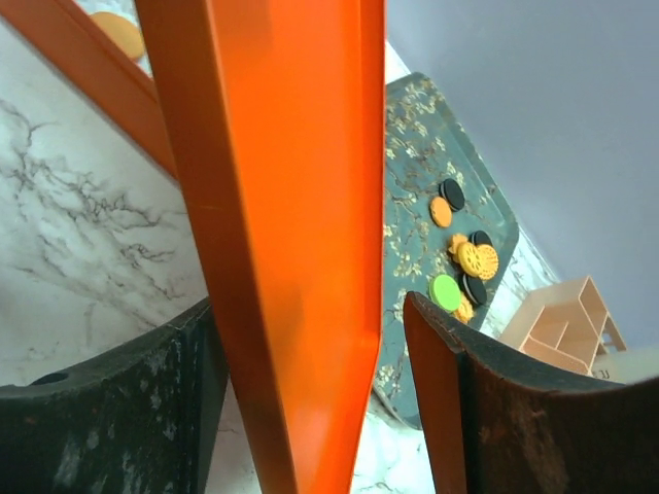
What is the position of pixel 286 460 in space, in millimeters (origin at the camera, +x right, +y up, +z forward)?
(-15, -67, 127)

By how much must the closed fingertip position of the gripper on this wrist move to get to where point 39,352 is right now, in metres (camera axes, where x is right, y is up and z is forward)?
(-0.159, -0.038, 0.075)

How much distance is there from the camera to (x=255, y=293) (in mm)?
95

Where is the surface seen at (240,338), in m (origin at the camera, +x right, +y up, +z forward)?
(-0.023, -0.022, 0.103)

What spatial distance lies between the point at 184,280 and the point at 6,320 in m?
0.103

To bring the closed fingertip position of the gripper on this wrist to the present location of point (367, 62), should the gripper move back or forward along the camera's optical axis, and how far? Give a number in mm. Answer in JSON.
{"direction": "forward", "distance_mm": 78}

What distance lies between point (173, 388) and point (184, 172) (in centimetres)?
5.0

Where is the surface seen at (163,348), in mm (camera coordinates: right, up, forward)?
(-39, -23, 92)

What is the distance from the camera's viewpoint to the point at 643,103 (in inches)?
20.94

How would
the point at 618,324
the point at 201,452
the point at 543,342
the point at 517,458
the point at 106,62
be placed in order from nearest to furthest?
the point at 517,458 → the point at 201,452 → the point at 106,62 → the point at 543,342 → the point at 618,324

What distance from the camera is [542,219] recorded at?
69.9 cm

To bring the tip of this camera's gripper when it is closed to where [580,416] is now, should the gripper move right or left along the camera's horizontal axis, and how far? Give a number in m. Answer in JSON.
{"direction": "right", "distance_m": 0.034}

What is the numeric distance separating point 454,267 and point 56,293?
0.423 metres

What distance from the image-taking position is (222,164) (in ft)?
0.265

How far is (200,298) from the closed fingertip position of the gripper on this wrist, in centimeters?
17.2

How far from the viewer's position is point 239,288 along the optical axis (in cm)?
9.5

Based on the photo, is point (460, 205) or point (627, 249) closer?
point (460, 205)

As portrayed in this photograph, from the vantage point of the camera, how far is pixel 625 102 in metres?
0.539

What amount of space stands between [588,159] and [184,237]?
59.7cm

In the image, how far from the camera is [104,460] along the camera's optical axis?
0.067m

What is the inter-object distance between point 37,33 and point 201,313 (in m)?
0.269

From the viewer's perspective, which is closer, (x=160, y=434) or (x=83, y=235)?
(x=160, y=434)

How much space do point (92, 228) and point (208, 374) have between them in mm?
195

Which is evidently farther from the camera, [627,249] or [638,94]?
[627,249]

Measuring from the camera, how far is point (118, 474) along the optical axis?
0.072m

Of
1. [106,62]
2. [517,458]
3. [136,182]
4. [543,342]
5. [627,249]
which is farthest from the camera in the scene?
[627,249]

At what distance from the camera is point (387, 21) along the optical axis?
0.605 meters
